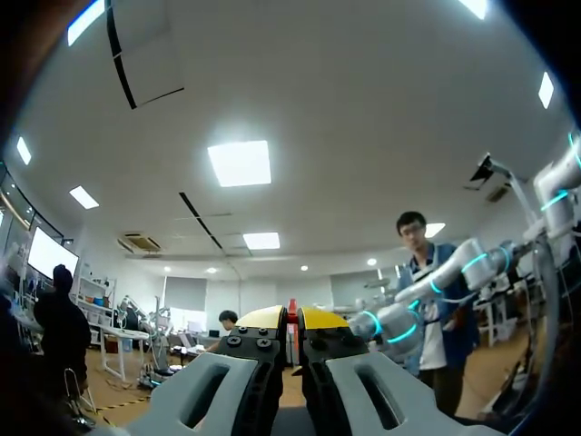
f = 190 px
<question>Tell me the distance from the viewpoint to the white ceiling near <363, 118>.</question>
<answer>1.446 m</answer>
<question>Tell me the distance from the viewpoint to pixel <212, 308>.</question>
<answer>4.762 m</answer>
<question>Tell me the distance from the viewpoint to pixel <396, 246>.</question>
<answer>4.212 m</answer>
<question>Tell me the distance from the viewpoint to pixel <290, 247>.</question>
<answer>3.779 m</answer>
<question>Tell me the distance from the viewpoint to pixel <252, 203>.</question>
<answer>2.464 m</answer>
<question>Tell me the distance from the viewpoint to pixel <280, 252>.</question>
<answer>3.932 m</answer>
